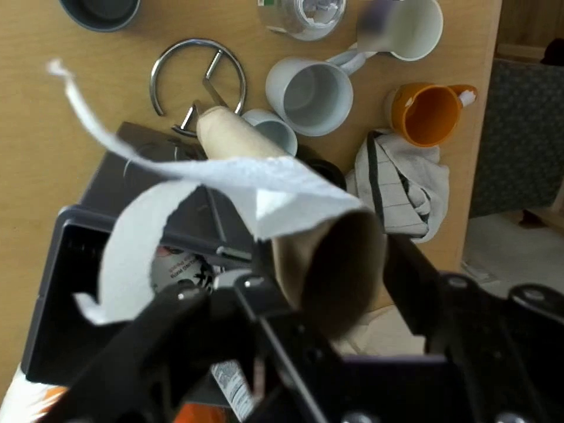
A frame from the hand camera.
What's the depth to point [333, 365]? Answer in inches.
The depth is 3.5 inches.
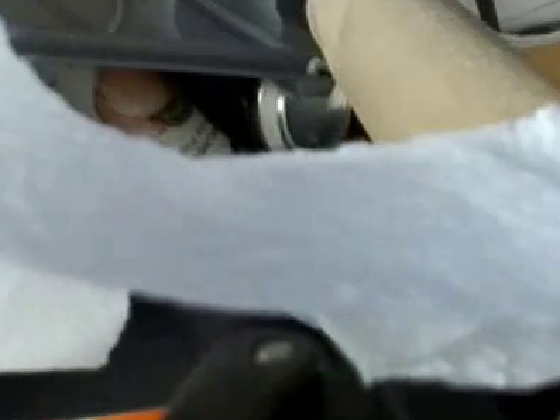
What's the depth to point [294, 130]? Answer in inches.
The depth is 17.6 inches.
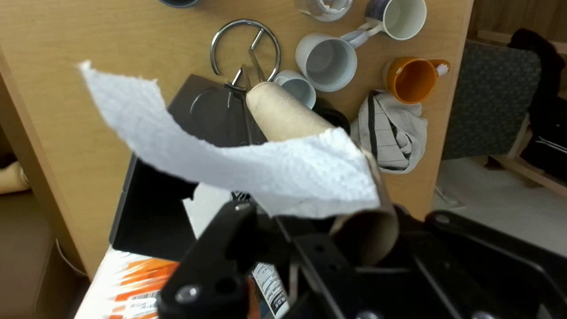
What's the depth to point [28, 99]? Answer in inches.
The depth is 23.8 inches.
